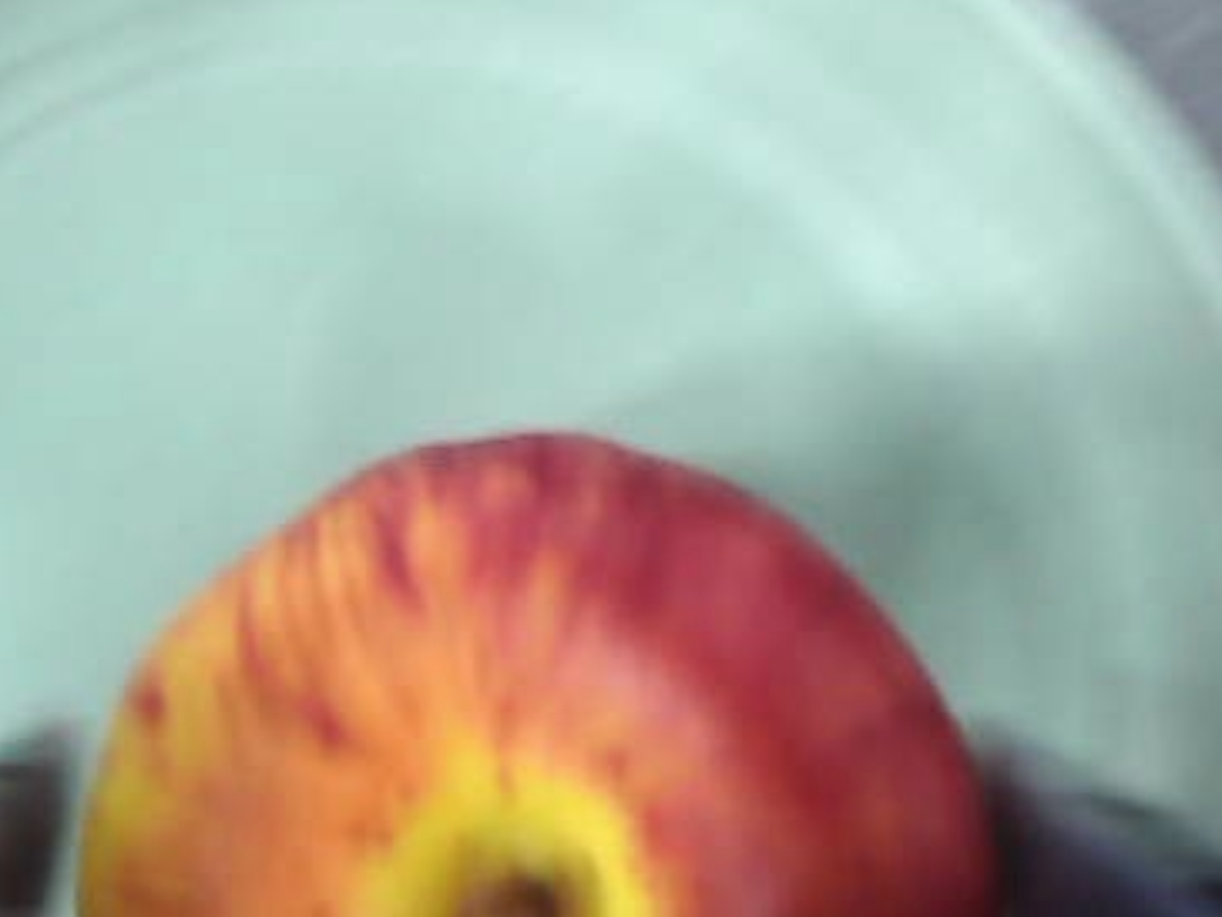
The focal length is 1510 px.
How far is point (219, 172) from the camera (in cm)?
19.1
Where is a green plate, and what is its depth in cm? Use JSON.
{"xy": [226, 125], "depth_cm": 19.2}
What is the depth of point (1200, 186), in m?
0.181
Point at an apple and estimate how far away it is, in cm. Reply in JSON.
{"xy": [535, 807], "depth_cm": 10.5}
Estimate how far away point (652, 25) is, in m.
0.185
